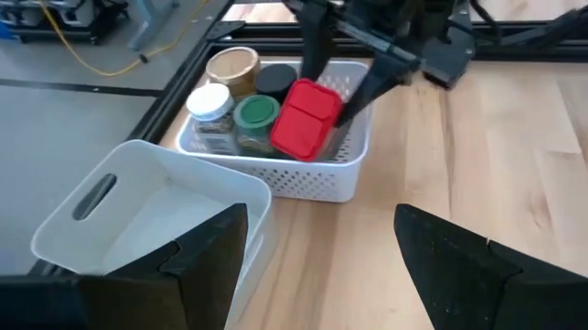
Prompt: To point the jaws dead-on at the green-lidded jar at column 255, row 113, how much should they move horizontally and vertically in the gripper's own frame? Roughly is fine.
Response: 5 cm to the left and 1 cm up

Prompt: Along the line the hand is pointing, how far ahead of the fingertips does the perforated white basket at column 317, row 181 lie? Roughly is fine.
Response: ~17 cm

Prompt: Tell me how much farther the gripper must advance to line up with the red-lidded box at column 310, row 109. Roughly is fine.
Response: ~16 cm

Prompt: How far away from the fingertips is the white slotted bin at column 172, row 189? Roughly is fine.
Response: ~31 cm

Prompt: Does pointing the jaws straight at the red-lidded box require an upward or a downward shift in the gripper camera image?
Response: up

Prompt: Along the line the hand is pointing, how far ahead of the fingertips does the green-lidded jar at column 255, row 113 lie? Roughly is fine.
Response: ~18 cm

